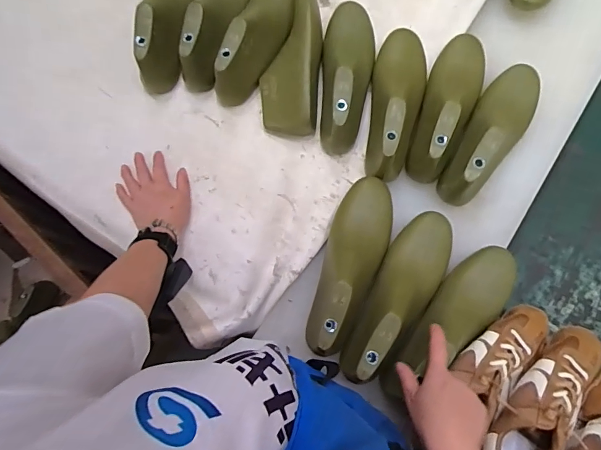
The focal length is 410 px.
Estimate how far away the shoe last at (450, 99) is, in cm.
62.7
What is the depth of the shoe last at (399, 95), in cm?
62.6
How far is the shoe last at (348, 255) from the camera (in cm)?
55.5
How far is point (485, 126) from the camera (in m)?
0.58
